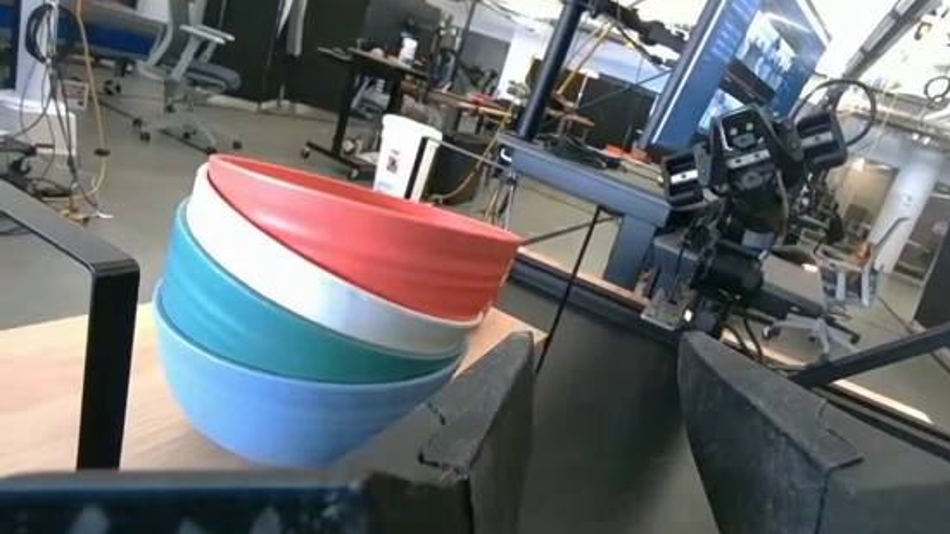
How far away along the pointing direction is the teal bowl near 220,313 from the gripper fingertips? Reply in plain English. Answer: About 9.6 centimetres.
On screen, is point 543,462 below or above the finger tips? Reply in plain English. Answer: Point 543,462 appears below the finger tips in the 2D image.
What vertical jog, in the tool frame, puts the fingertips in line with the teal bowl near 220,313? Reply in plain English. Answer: Move 3.8 centimetres down.
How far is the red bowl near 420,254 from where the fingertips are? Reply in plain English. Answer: About 13.2 centimetres from the red bowl near 420,254.
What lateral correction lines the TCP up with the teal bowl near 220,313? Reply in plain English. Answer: Something like 14.0 centimetres left.
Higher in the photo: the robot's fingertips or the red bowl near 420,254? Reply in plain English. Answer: In the photo, the red bowl near 420,254 appears higher than the robot's fingertips.
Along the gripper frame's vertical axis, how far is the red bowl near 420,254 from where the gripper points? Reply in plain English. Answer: Go 2.0 centimetres down.
